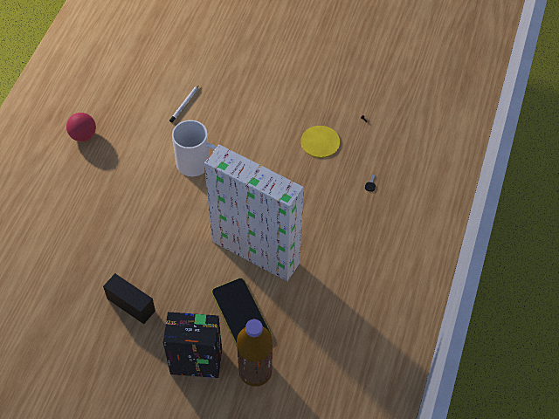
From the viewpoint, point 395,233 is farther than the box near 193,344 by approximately 31 cm.
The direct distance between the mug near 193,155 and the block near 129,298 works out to 36 cm.
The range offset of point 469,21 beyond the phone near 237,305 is 44 cm.
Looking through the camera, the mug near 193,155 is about 207 cm away.
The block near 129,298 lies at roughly 191 cm from the camera.
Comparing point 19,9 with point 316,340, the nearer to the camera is point 316,340.
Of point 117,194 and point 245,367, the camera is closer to point 245,367.
